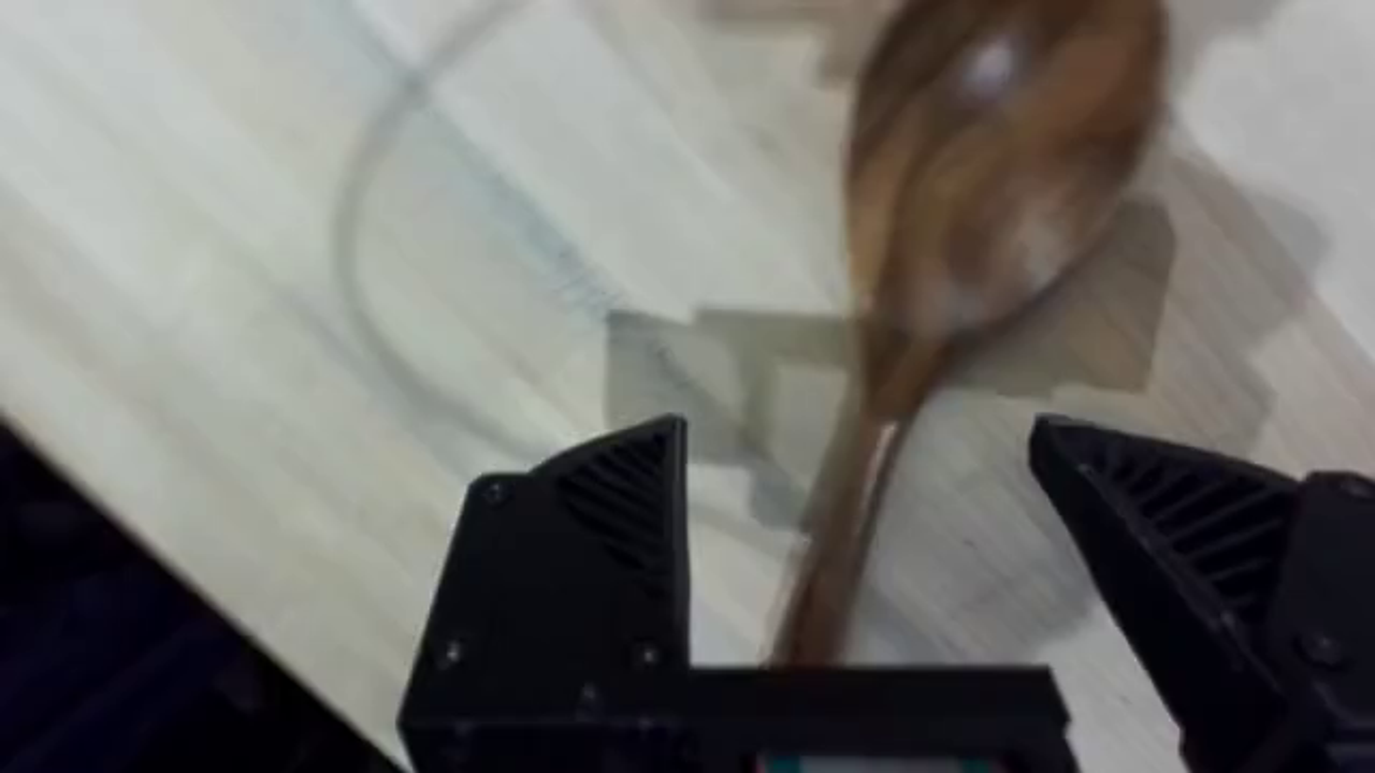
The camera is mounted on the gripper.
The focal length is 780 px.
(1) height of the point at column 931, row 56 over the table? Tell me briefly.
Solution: Relative to the table, the height of the point at column 931, row 56 is 2.0 centimeters.
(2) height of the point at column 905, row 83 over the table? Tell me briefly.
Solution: Relative to the table, the height of the point at column 905, row 83 is 1.9 centimeters.
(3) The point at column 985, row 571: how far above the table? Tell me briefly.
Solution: Measured up from the table, the point at column 985, row 571 is at 0.0 centimeters.
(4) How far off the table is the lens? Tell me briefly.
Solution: The camera is 22.4 centimeters above the table.
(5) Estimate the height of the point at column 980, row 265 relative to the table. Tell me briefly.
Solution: Relative to the table, the height of the point at column 980, row 265 is 1.6 centimeters.
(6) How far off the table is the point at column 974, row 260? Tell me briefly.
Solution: Relative to the table, the height of the point at column 974, row 260 is 1.6 centimeters.
